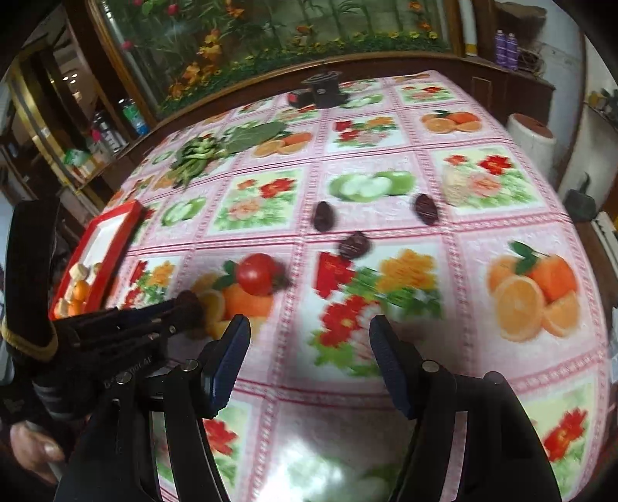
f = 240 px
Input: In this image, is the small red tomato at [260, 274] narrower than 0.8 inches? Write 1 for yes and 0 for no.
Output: 0
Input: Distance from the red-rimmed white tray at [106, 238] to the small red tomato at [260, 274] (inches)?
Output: 15.9
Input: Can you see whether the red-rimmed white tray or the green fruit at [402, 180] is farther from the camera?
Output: red-rimmed white tray
